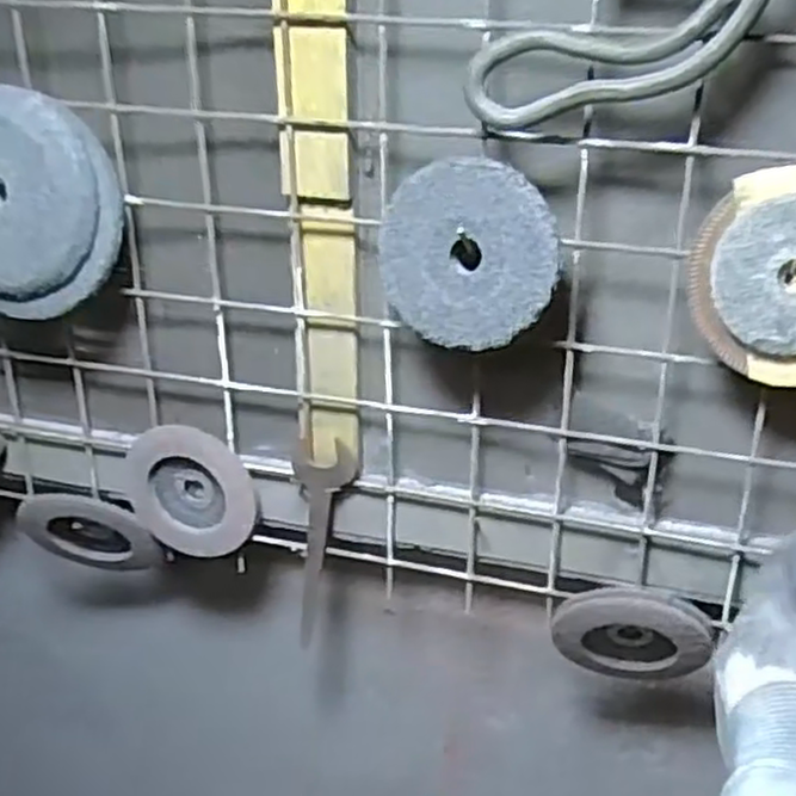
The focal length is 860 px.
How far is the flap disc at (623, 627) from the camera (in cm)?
54.2
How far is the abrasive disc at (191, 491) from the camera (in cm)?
58.8
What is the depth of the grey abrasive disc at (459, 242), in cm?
45.4
